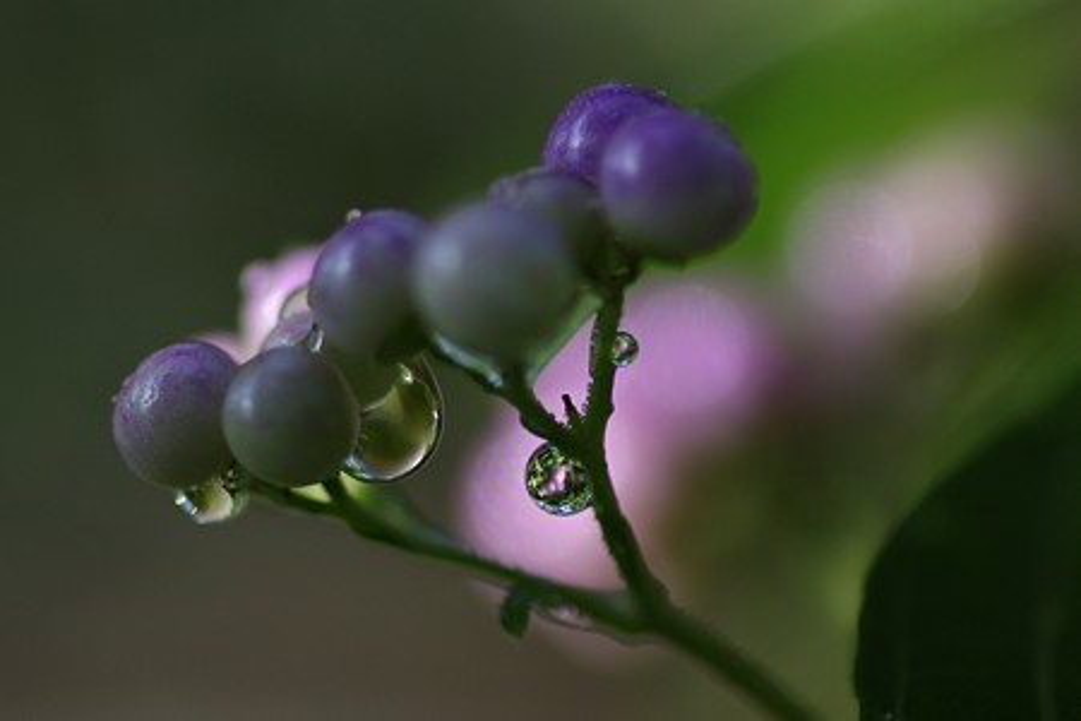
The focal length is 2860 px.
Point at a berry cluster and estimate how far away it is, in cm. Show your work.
Pixel: (436, 301)
Edges: (133, 469), (729, 138)
Apparent size = sqrt((729 - 133)^2 + (469 - 138)^2) = 682 px
Real size ≈ 1.5 cm
Depth = focal length * real size / apparent size = 2860 * 1.5 / 682 = 6.3 cm
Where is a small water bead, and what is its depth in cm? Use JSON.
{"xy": [399, 426], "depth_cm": 7.0}
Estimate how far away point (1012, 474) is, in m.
0.069
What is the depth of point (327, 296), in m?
0.065
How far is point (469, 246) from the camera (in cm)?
6.0
